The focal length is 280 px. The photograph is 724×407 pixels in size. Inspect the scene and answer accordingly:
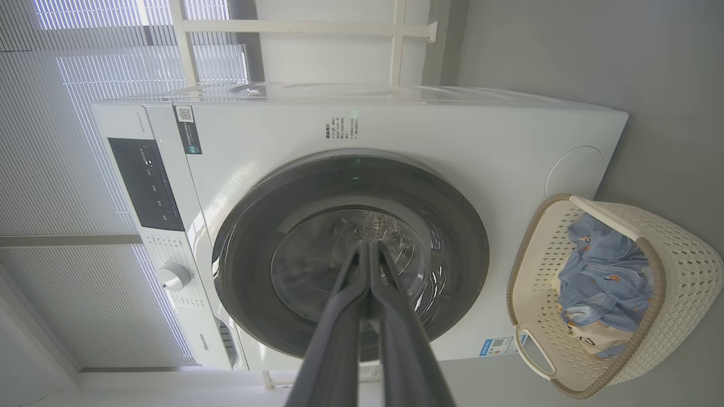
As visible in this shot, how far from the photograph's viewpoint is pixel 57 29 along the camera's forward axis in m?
1.10

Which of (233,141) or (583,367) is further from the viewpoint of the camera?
(583,367)

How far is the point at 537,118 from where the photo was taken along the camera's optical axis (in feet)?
1.37

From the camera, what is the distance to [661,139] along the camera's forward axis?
0.40 meters

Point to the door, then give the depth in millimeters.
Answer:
(464,249), 475 millimeters

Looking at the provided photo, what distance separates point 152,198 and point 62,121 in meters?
1.46

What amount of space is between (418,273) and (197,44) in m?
1.30

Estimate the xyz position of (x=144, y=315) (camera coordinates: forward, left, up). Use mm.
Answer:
(1781, 1416, -594)

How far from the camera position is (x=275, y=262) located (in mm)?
498

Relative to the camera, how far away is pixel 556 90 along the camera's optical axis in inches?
23.80

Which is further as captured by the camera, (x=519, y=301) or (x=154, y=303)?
(x=154, y=303)

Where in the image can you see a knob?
[172, 276]

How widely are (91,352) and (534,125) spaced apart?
9.283ft

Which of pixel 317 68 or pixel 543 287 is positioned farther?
pixel 317 68

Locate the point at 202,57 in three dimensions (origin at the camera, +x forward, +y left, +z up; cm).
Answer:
(116.9, 67.9, 71.1)

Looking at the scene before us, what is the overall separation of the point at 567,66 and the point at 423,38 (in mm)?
762

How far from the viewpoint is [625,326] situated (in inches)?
15.71

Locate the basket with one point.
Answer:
(679,271)

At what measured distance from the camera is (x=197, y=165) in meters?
0.41

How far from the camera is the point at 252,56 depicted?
117.9cm
